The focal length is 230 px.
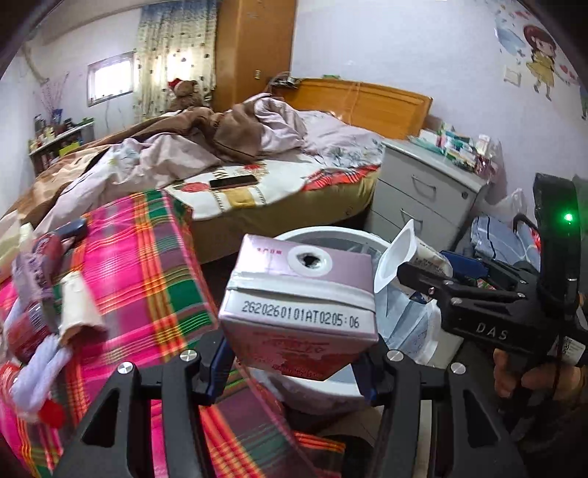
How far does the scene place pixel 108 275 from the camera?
228 mm

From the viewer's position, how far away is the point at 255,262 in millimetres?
80

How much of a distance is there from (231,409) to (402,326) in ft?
0.808

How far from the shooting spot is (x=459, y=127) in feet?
2.404

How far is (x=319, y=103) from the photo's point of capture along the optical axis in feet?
4.368

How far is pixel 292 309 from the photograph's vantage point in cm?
6.9

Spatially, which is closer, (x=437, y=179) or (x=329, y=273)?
(x=329, y=273)

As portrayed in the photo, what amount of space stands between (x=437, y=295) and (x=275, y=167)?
80.2cm

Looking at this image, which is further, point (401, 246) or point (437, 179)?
point (437, 179)

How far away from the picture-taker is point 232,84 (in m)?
1.485

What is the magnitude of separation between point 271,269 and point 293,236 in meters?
0.235

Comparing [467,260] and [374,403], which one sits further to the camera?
[467,260]

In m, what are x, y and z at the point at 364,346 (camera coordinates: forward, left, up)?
(0.071, -0.025, -0.032)

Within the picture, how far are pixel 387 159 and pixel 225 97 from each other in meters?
1.789

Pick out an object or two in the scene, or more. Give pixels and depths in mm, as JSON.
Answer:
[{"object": "pink plaid cloth", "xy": [140, 265], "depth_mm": 250}, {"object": "pink drink carton", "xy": [300, 309], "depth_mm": 69}, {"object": "white trash bin", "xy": [331, 390], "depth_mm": 158}]

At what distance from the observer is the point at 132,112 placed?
63.56 inches

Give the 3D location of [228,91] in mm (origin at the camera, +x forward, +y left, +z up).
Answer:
(1611, 568, 1472)

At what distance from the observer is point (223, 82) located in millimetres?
1628
